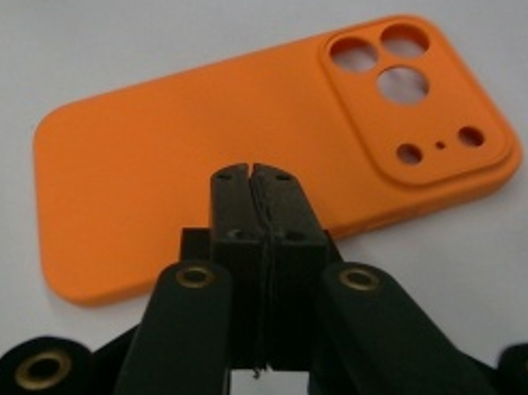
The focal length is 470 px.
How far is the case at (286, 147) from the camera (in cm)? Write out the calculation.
Physical size ≈ 15.1 cm
Endpoints: (36, 218), (484, 91)
Size in pixels = √((484 − 36)² + (218 − 91)²) = 466 px
Distance from the camera = focal length × physical size ÷ size in pixels = 470 × 15.1 ÷ 466 = 15.2 cm
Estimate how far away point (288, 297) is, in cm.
7.6
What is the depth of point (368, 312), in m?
0.064
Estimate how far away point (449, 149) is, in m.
0.141
